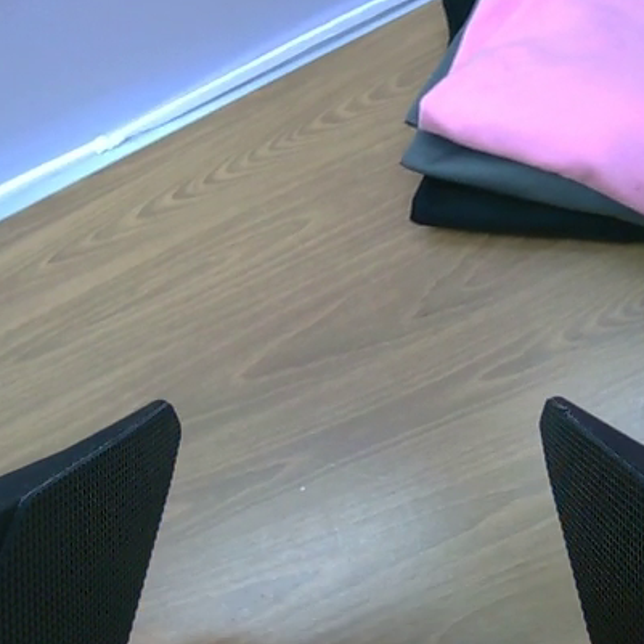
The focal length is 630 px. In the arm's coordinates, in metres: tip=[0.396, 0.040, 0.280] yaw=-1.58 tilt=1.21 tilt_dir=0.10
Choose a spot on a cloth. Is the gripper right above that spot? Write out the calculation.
Cloth: at (574, 24)
Spot straight below the gripper: (493, 492)
Gap right in the picture: about 0.076 m
Gap up in the picture: about 0.265 m
Picture right, in the arm's axes = (cos(yaw), sin(yaw)) = (cos(-1.58), sin(-1.58)) = (-0.009, -1.000)
Picture up, in the arm's axes = (-sin(yaw), cos(yaw)) = (1.000, -0.009)
Move = gap right * picture right + gap up * picture up = 0.076 * (-0.009, -1.000) + 0.265 * (1.000, -0.009) = (0.264, -0.078) m
New position = tip + move = (0.396, 0.040) + (0.264, -0.078) = (0.660, -0.038) m
Length of the move = sqrt(0.264^2 + (-0.078)^2) = 0.275 m
Lined up (within 0.02 m)? 0.275 >= 0.02, so no
